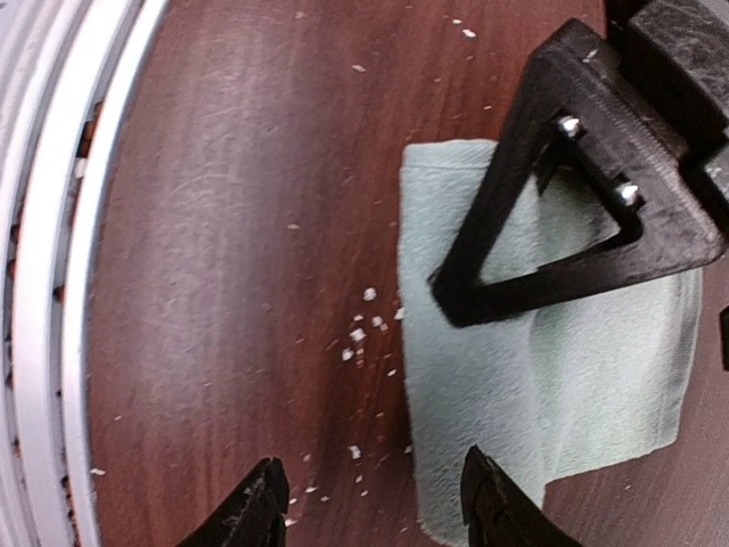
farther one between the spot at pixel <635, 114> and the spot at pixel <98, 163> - the spot at pixel <98, 163>
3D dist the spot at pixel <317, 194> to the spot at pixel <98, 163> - 0.088 meters
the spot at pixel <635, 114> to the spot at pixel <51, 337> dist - 0.204 meters
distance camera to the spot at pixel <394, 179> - 0.136 meters
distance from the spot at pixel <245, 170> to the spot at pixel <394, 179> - 0.053 meters
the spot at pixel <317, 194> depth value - 0.132 meters
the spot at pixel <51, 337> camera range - 0.119 meters
